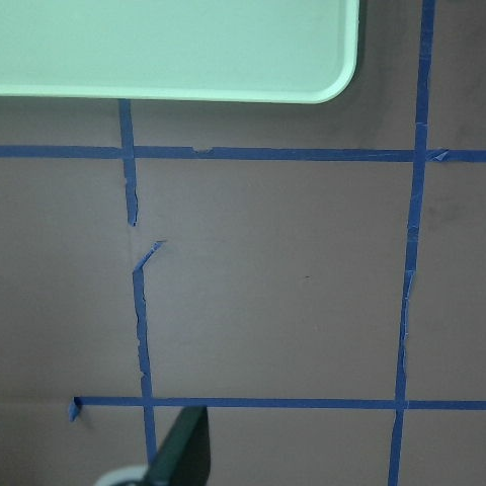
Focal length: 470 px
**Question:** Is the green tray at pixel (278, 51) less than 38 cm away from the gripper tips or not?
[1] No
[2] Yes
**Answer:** 2

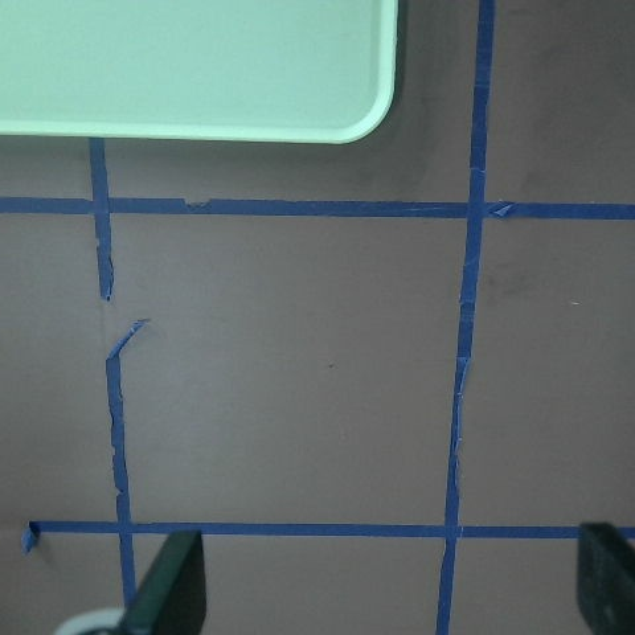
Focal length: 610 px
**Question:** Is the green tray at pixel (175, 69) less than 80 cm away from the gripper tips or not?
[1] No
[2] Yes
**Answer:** 2

